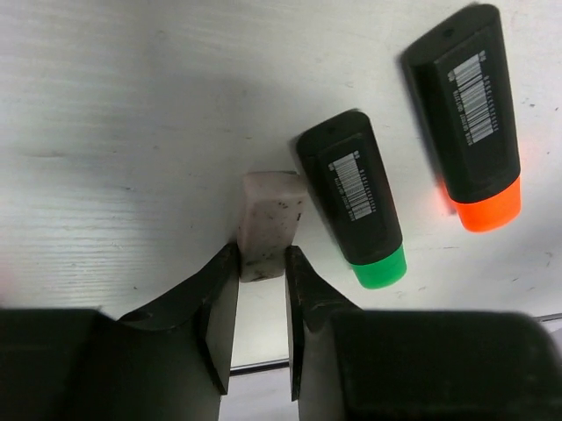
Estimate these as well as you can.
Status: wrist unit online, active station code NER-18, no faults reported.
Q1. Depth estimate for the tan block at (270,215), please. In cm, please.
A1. 11.9

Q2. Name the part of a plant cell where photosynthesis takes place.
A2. Photosynthesis takes place in the chloroplasts.

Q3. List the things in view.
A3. Gripper fingers, a pale block, two capped markers, a white surface

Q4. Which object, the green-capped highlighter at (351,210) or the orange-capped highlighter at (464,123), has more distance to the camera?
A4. green-capped highlighter

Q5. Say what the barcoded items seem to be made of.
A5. They seem to be made of plastic.

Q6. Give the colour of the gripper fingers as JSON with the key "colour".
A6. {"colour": "black"}

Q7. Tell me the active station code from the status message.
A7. The active station code is NER-18.

